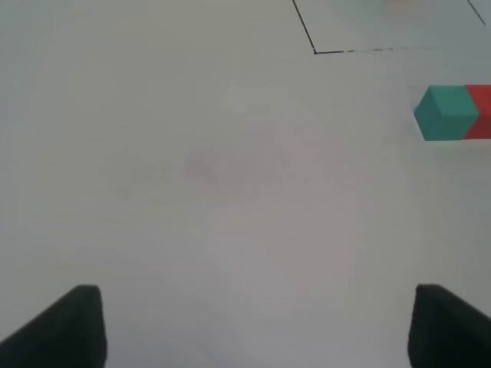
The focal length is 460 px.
Give the depth of the teal-green cube relative to the camera. Report lengths in centimeters. Number only.
45.3
What's the sideways correction so the jaws line up with the teal-green cube, in centimeters? Number only. Use signs: + is right.
+19.0
